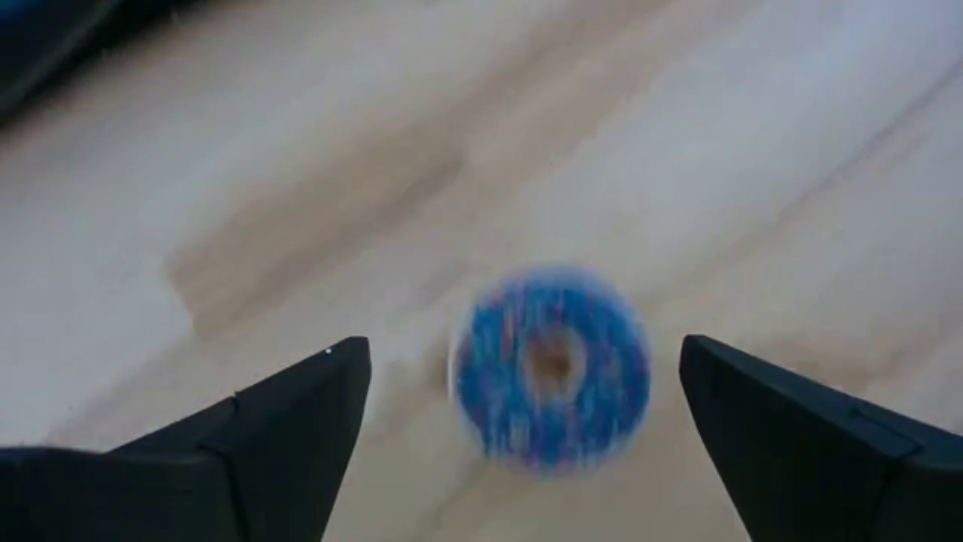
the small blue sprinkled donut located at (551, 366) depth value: 10 centimeters
